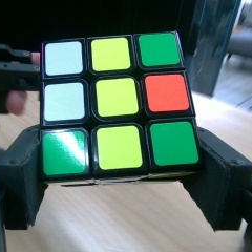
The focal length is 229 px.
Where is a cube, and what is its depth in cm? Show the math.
Position in the image: (117, 102)
Endpoints: (41, 114), (192, 104)
Span in pixels = sqrt((192 - 41)**2 + (114 - 104)**2) = 151 px
True span ~ 5.8 cm
Depth = focal length * true span / span in pixels = 229 * 5.8 / 151 = 8.8 cm
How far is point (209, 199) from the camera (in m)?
0.079
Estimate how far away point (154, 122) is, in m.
0.084
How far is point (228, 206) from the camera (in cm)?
7.2
